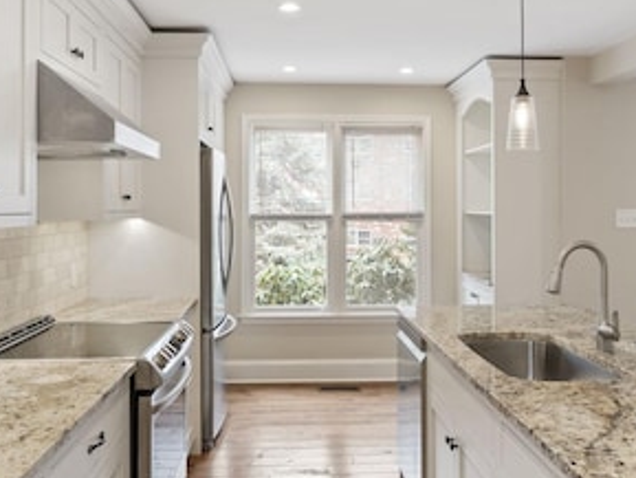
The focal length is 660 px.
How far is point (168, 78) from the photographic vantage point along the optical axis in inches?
150

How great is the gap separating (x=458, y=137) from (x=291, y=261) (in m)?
1.73

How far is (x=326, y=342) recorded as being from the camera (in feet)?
18.1

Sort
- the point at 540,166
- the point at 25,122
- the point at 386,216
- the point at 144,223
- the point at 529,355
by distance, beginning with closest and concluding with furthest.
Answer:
the point at 25,122 < the point at 529,355 < the point at 144,223 < the point at 540,166 < the point at 386,216

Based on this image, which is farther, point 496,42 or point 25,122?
point 496,42

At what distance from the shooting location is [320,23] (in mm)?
3700

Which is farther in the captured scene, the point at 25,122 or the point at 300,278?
the point at 300,278

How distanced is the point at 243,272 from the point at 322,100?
1.57 metres

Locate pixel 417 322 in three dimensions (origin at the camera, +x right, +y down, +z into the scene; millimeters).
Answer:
(445, 371, 2975)

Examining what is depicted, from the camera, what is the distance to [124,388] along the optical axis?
2215 mm

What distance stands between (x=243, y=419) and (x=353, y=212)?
1.94 m

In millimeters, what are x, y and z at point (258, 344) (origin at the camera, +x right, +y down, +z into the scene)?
(-490, 865, 5500)

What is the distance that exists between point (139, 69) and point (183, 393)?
79.2 inches

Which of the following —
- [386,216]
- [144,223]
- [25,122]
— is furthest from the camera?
[386,216]

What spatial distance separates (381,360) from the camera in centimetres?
556

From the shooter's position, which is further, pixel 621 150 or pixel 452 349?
pixel 621 150

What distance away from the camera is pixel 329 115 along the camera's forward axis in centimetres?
547

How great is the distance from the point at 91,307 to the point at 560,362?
2305 mm

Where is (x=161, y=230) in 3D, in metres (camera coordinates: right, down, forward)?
(-0.89, -0.06, 3.78)

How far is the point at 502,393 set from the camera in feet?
5.98

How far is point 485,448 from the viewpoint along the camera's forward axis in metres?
1.97

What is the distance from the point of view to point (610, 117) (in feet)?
15.3

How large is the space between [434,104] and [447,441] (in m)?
3.67
